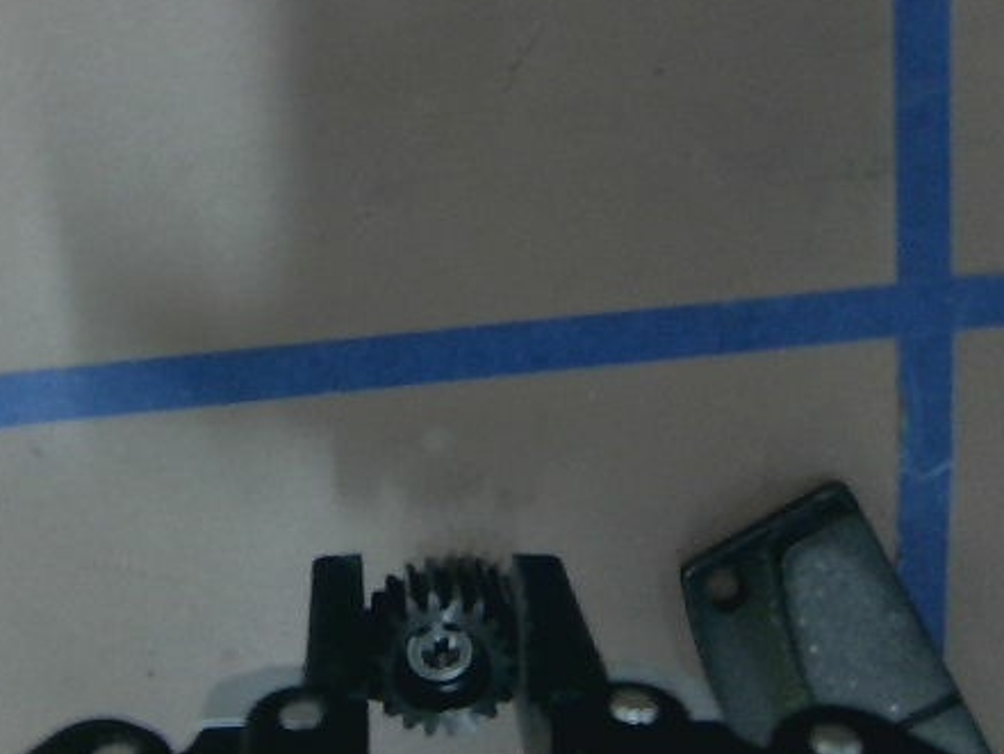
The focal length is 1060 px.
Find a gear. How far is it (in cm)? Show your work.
Pixel: (442, 616)
Opposite edges: (439, 561), (448, 732)
Size in pixels = √((448 − 439)² + (732 − 561)²) = 171 px
Real size ≈ 2.3 cm
Distance from the camera = focal length × real size ÷ size in pixels = 1060 × 2.3 ÷ 171 = 14.3 cm
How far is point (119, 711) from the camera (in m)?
0.201
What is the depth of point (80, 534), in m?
0.194
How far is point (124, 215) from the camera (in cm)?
18.3
